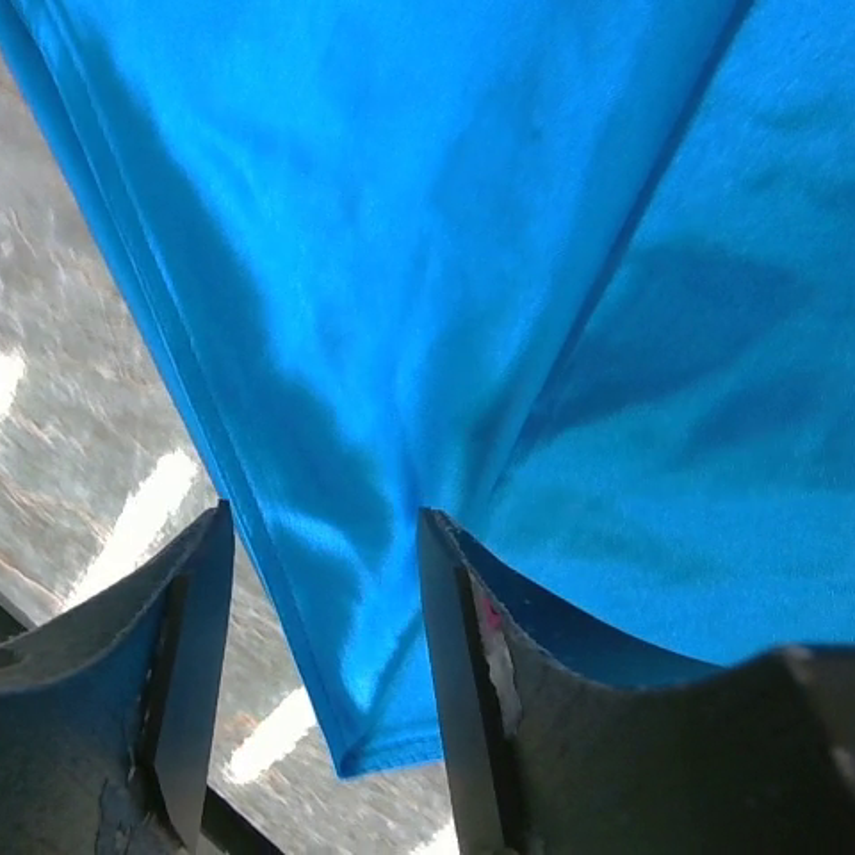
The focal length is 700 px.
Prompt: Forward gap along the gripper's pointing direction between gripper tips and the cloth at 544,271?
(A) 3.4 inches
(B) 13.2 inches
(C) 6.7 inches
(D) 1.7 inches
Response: D

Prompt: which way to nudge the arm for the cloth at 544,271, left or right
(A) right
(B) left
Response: A

